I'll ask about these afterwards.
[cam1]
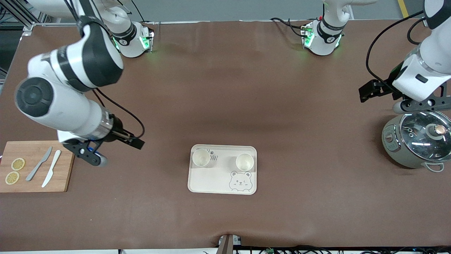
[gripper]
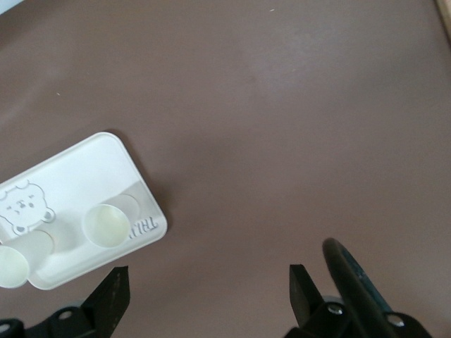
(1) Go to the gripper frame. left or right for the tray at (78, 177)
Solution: left
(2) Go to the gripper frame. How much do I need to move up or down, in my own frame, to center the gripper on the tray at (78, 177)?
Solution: 0.3 in up
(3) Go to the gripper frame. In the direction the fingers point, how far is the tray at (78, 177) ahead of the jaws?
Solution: 13.2 in
